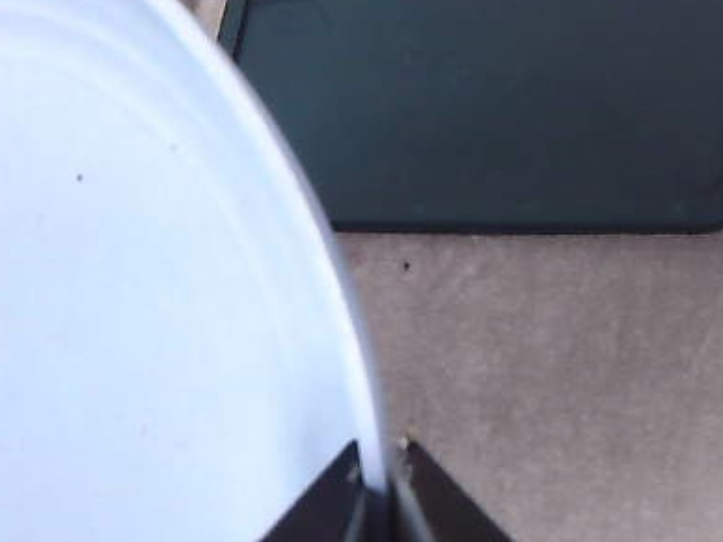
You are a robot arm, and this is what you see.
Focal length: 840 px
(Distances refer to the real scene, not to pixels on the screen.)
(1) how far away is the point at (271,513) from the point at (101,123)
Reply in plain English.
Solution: About 7.6 centimeters apart.
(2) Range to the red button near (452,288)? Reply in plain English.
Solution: I don't see any red button in this image.
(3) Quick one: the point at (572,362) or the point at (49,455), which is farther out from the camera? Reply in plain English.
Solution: The point at (572,362), by depth.
